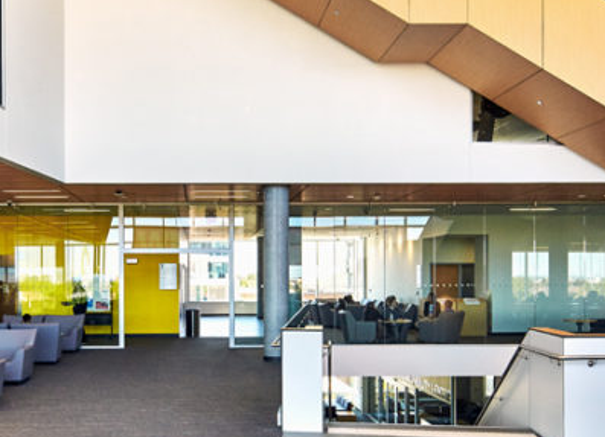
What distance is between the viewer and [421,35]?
41.8 ft

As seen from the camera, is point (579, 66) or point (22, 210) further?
point (22, 210)

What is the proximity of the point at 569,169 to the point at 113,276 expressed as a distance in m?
9.30

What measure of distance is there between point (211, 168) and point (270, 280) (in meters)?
2.41

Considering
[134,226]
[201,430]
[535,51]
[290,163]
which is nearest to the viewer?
[201,430]

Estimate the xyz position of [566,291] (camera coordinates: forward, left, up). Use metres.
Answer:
(18.08, -5.60, -1.54)

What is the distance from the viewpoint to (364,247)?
17526 millimetres

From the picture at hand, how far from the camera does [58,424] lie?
9145 millimetres

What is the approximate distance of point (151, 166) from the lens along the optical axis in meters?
14.0

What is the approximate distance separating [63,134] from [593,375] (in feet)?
30.4

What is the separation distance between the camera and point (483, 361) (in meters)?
15.6

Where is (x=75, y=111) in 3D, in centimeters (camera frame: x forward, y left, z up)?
(1370, 403, 189)

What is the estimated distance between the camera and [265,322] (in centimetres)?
1540

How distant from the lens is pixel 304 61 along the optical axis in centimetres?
1426

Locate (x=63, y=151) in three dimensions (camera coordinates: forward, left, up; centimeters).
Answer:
(1352, 419, 117)

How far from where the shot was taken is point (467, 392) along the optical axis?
21210 millimetres

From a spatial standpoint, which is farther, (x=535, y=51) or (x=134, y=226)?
(x=134, y=226)

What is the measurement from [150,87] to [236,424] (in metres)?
6.90

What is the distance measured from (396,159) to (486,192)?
8.69ft

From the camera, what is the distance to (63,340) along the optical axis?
15.5 m

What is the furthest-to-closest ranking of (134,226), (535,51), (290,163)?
(134,226) → (290,163) → (535,51)

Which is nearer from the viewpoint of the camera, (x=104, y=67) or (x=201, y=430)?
(x=201, y=430)

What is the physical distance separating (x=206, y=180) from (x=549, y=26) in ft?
20.1
